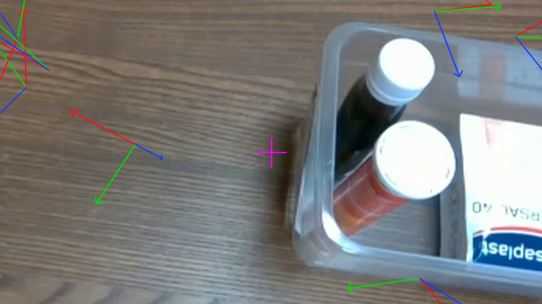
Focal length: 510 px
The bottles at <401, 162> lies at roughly 22.0cm from the camera.
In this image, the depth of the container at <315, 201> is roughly 26.0cm.
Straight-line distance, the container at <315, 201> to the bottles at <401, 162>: 5.5cm.
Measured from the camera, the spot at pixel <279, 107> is 37.6cm away.
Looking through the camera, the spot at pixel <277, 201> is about 35.0cm away.
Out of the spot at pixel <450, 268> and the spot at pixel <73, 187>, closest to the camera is the spot at pixel <450, 268>.
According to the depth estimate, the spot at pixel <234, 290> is 32.2cm from the camera.
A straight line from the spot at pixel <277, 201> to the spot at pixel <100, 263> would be 12.4cm long.
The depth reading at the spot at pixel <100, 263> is 31.0cm.
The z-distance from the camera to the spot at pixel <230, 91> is 37.2cm.
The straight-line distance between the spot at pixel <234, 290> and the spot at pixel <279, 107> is 13.6cm.
